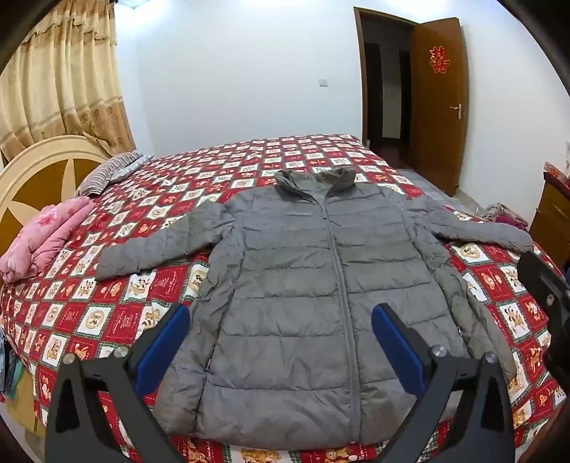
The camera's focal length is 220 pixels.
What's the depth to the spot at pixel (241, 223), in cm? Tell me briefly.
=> The spot at pixel (241, 223) sits 49.1 cm from the camera.
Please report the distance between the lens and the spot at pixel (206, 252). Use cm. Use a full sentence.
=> The estimated depth of the spot at pixel (206, 252) from the camera is 43.9 cm.
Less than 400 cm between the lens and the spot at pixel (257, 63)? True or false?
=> True.
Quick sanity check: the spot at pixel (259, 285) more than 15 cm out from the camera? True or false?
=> True.
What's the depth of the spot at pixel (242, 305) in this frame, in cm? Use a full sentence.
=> The spot at pixel (242, 305) appears at a camera distance of 32.0 cm.
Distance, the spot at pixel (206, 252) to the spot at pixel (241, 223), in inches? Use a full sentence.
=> The actual distance between the spot at pixel (206, 252) and the spot at pixel (241, 223) is close to 4.1 in.
